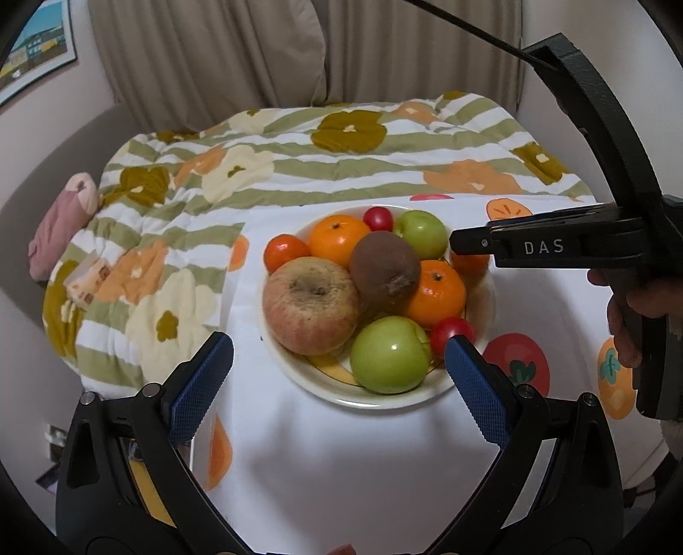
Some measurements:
Operator: Compare the surface at (248,147) with the brown kiwi at (385,268): which one is closer to the camera?
Robot: The brown kiwi at (385,268)
Operator: Okay, the surface at (401,394) versus the surface at (227,385): which one's closer to the camera?
Robot: The surface at (401,394)
Operator: The cream bowl at (386,399) is how far from the camera? Answer in mm.
Robot: 151mm
Operator: Can you tell if the surface at (272,107) is more than 500mm away from the camera? Answer yes or no.
Robot: Yes
Operator: How far into the scene is the blotchy apple at (311,305), counting from the camera? Answer in mm.
Robot: 162mm
